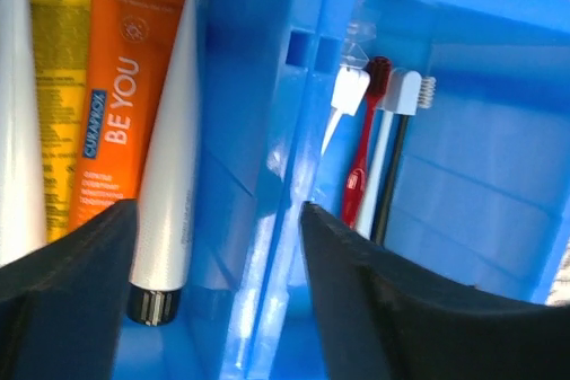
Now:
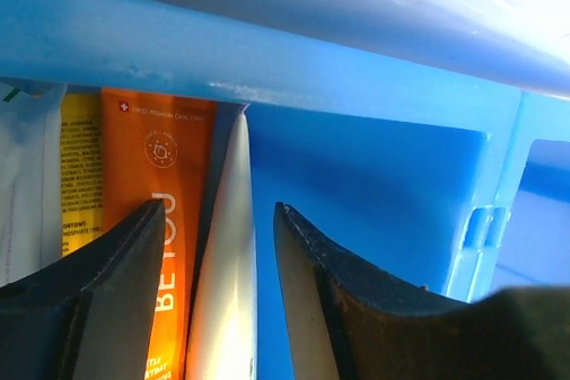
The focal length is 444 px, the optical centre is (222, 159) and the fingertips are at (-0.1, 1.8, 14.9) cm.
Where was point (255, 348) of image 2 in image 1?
[194, 184]
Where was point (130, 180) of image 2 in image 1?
[105, 48]
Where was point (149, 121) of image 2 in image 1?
[127, 7]
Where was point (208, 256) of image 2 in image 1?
[160, 111]
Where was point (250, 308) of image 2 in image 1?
[186, 153]
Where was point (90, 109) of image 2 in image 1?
out of view
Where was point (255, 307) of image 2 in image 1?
[197, 154]
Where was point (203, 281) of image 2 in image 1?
[155, 130]
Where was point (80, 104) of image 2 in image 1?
out of view
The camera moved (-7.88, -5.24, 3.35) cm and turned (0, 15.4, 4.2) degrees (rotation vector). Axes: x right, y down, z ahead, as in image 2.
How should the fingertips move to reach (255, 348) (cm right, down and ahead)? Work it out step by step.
Match in image 1: (194, 184)
Lens distortion: small
Corrected for the turn = (194, 184) rotated by (0, -15.4, -4.2) degrees = (71, 192)
Parallax in x = 71 - 255 = -184 px
Pixels from centre = 71 - 222 = -151 px
Depth = (focal length * move right - pixels from centre * move ahead) / parallax = (444 * (-7.88) - (-151) * 3.35) / (-184) = (-3498.72 - (-505.85)) / (-184) = -2992.87 / (-184) = 16.3 cm
Right of the camera = (x - centre x) * depth / focal length = (255 - 222) * 16.3 / 444 = 1.2 cm
Down from the camera = (y - centre y) * depth / focal length = (348 - 159) * 16.3 / 444 = 6.9 cm
Offset = (right, down, depth) - fingertips = (1.2, 6.9, 16.3) - (-0.1, 1.8, 14.9) = (1.3, 5.1, 1.4) cm
Would the fingertips close on that exact spot? no
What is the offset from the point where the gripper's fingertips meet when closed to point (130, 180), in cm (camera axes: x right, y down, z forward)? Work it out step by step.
Match in image 1: (105, 48)
Lens distortion: small
Corrected for the turn = (105, 48) rotated by (0, -15.4, -4.2) degrees = (-45, 49)
Parallax in x = -45 - 130 = -175 px
Pixels from centre = -45 - 222 = -267 px
Depth = (focal length * move right - pixels from centre * move ahead) / parallax = (444 * (-7.88) - (-267) * 3.35) / (-175) = (-3498.72 - (-894.45)) / (-175) = -2604.27 / (-175) = 14.9 cm
Right of the camera = (x - centre x) * depth / focal length = (130 - 222) * 14.9 / 444 = -3.1 cm
Down from the camera = (y - centre y) * depth / focal length = (180 - 159) * 14.9 / 444 = 0.7 cm
Offset = (right, down, depth) - fingertips = (-3.1, 0.7, 14.9) - (-0.1, 1.8, 14.9) = (-3.0, -1.1, 0.0) cm
Would the fingertips close on that exact spot? maybe
